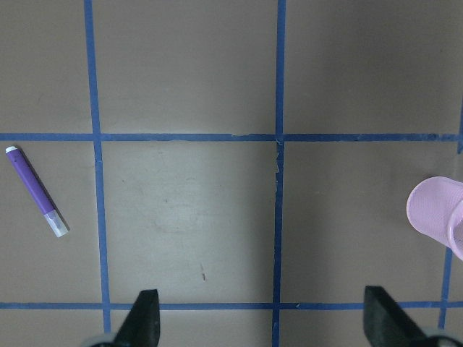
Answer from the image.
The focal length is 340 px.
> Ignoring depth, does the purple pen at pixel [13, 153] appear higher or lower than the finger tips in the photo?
higher
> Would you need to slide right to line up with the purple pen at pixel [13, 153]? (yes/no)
no
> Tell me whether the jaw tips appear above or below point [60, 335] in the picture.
above
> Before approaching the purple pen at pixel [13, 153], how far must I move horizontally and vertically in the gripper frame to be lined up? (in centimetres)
left by 29.9; up by 5.4
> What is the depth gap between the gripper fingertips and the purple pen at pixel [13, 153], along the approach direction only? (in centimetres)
27.7
